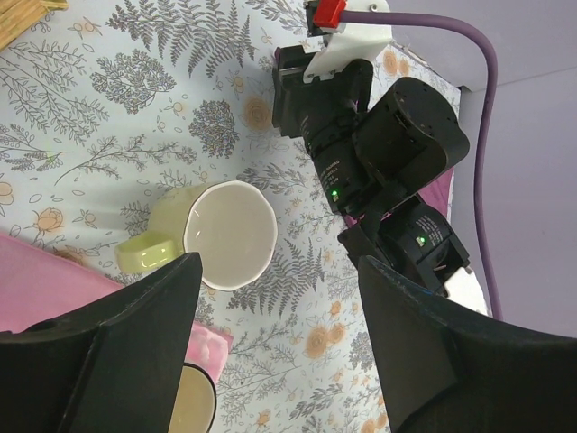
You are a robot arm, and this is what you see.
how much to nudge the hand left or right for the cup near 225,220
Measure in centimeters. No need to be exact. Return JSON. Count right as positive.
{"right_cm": -5}
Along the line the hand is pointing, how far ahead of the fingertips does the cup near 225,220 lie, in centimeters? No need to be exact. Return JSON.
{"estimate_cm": 12}
